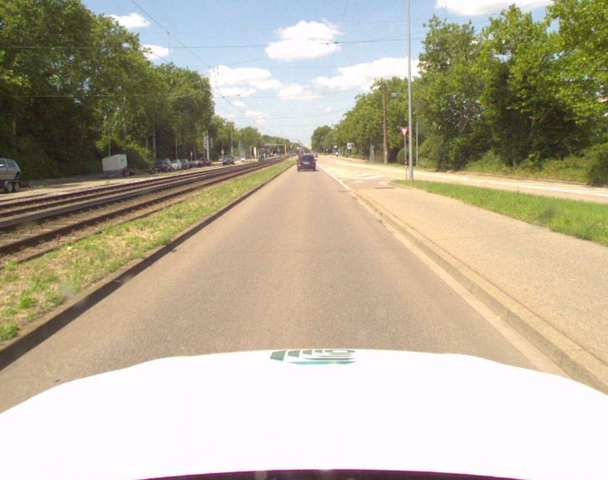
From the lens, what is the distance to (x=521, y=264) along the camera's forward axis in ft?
20.5

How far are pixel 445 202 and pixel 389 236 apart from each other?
4.38 meters

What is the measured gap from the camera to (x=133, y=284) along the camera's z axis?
636 cm

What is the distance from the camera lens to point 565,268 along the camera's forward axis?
596cm

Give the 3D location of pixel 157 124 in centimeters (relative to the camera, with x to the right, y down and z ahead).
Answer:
(-2217, -1735, 7775)

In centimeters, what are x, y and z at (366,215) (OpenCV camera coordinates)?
(152, -62, 1285)

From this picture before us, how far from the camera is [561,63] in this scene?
32.8m

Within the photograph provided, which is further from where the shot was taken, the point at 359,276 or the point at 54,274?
the point at 359,276

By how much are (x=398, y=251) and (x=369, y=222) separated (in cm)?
322

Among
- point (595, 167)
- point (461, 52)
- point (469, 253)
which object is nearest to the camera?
point (469, 253)

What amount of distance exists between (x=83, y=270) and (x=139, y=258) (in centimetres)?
106

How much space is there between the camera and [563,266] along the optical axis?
6.03 m

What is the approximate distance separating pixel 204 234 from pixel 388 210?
481 centimetres

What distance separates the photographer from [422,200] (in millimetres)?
14276

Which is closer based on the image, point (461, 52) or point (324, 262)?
point (324, 262)

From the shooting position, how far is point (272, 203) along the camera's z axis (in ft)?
53.5

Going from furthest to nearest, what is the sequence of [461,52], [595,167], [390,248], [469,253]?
1. [461,52]
2. [595,167]
3. [390,248]
4. [469,253]

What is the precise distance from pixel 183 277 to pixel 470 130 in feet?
141

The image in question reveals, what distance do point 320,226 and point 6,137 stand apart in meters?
36.9

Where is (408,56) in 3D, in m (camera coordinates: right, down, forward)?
(5.16, -8.92, 24.80)

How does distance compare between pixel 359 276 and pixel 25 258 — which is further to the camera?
pixel 25 258

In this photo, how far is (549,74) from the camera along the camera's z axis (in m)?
30.9

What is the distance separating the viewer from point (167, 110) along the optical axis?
7541 centimetres
